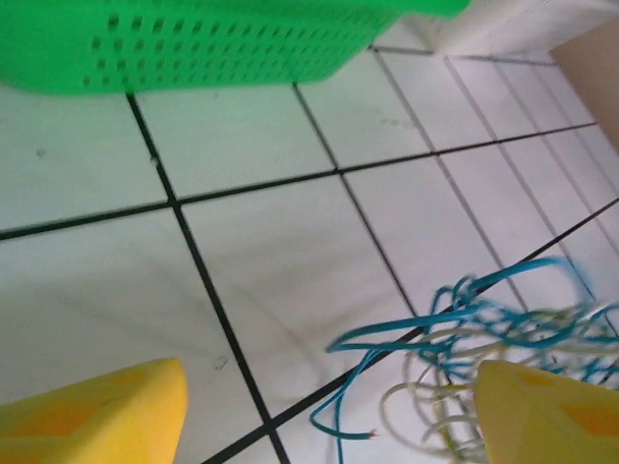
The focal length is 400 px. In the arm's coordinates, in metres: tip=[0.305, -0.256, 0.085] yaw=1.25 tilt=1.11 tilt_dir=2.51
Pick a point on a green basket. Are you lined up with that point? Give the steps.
Green basket: pixel (71, 40)
Spot straight below the gripper: (223, 417)
Gap right in the image ≈ -0.084 m
Gap up in the image ≈ 0.103 m
Image right, in the arm's axes = (cos(yaw), sin(yaw)) = (cos(1.25), sin(1.25)) = (0.315, 0.949)
Image up, in the arm's axes = (-sin(yaw), cos(yaw)) = (-0.949, 0.315)
Move = gap right × image right + gap up × image up = -0.084 × (0.315, 0.949) + 0.103 × (-0.949, 0.315) = (-0.124, -0.047) m
New position = tip + move = (0.305, -0.256) + (-0.124, -0.047) = (0.181, -0.303) m
Length of the move = √((-0.124)² + (-0.047)²) = 0.133 m
Lined up (within 0.02 m)? 0.133 ≥ 0.02, so no
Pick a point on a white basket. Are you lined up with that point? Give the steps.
White basket: pixel (507, 19)
Spot straight below the gripper: (223, 417)
Gap right in the image ≈ 0.166 m
Gap up in the image ≈ 0.293 m
Image right, in the arm's axes = (cos(yaw), sin(yaw)) = (cos(1.25), sin(1.25)) = (0.315, 0.949)
Image up, in the arm's axes = (-sin(yaw), cos(yaw)) = (-0.949, 0.315)
Move = gap right × image right + gap up × image up = 0.166 × (0.315, 0.949) + 0.293 × (-0.949, 0.315) = (-0.226, 0.250) m
New position = tip + move = (0.305, -0.256) + (-0.226, 0.250) = (0.079, -0.006) m
Length of the move = √((-0.226)² + 0.250²) = 0.337 m
Lined up (within 0.02 m)? 0.337 ≥ 0.02, so no
